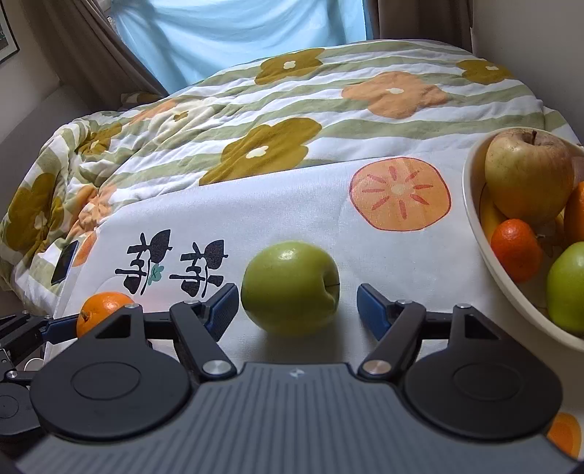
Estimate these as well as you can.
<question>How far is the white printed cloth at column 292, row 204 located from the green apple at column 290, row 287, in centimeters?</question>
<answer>11.7 centimetres</answer>
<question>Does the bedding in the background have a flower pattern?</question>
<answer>Yes, it has large flowers.</answer>
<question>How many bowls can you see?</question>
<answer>There is one bowl.</answer>
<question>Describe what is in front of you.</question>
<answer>A green apple sits on a white printed cloth between my black gripper fingers, with a bowl of fruit to the right and an orange fruit to the left. Behind them is a bed with a floral and striped cover, and light blue fabric and dark curtains are in the background.</answer>
